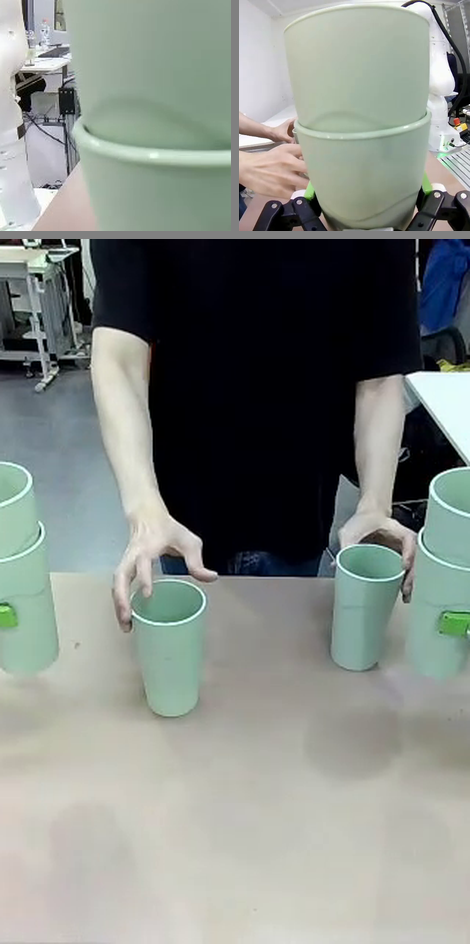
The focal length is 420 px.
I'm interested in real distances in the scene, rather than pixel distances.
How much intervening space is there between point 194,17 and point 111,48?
0.017m

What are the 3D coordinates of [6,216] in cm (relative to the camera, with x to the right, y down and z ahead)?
(-23.4, 20.5, 83.4)

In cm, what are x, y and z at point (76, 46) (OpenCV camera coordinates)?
(-0.8, -1.4, 8.4)

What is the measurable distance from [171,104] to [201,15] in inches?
0.64

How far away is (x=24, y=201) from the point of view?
86.3cm

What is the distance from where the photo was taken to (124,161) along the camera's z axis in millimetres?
77

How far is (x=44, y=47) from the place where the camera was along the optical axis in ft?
10.461

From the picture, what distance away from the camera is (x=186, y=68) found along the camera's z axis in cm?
6.8

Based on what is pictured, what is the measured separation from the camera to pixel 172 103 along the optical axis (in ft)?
0.234

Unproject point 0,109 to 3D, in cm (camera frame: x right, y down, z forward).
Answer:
(-22.4, -1.4, 78.6)

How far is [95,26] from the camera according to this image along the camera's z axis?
76 millimetres

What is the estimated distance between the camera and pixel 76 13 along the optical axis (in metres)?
0.080

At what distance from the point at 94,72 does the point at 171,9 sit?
0.021 metres

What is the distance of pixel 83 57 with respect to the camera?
8.2 cm

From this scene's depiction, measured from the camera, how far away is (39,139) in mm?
2545
